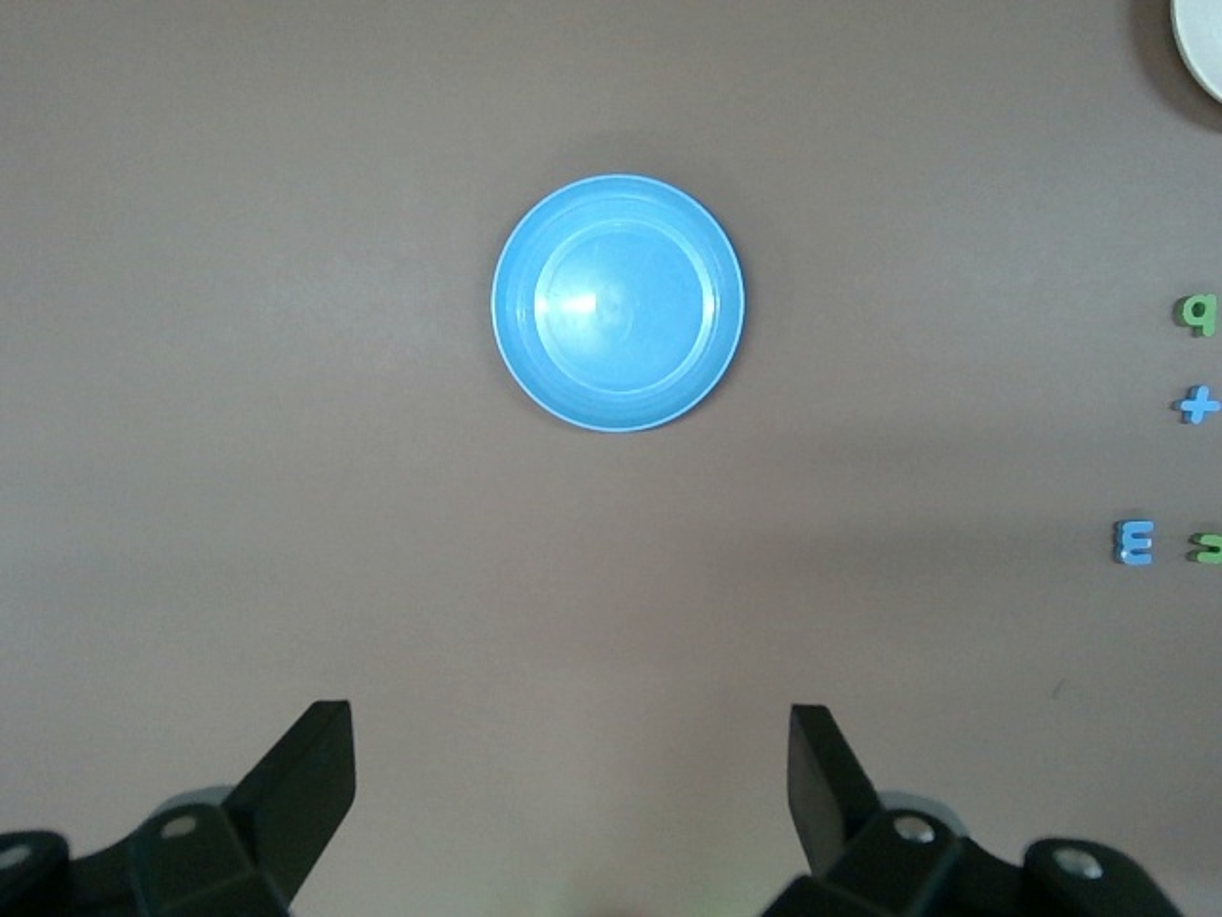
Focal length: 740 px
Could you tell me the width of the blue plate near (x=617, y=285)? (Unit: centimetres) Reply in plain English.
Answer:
To fit around the blue plate near (x=617, y=285), the fingers should spread 19.9 centimetres.
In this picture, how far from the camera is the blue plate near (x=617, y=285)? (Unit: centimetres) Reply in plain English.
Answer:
From the lens, the blue plate near (x=617, y=285) is about 60.0 centimetres away.
